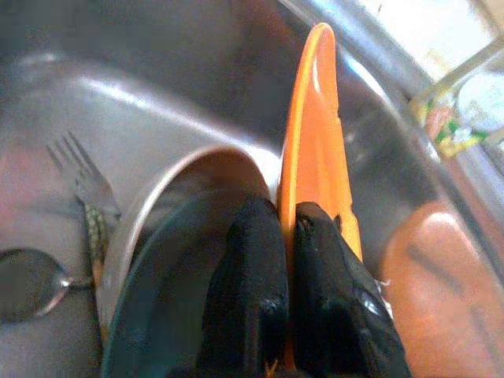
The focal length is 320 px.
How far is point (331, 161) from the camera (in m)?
0.202
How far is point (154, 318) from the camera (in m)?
0.150
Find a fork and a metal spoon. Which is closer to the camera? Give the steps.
Fork: pixel (68, 155), depth: about 21.6 cm
Metal spoon: pixel (35, 283), depth: about 17.1 cm
Depths: 17.1 < 21.6
Closer to the camera: metal spoon
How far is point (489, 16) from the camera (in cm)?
38.4
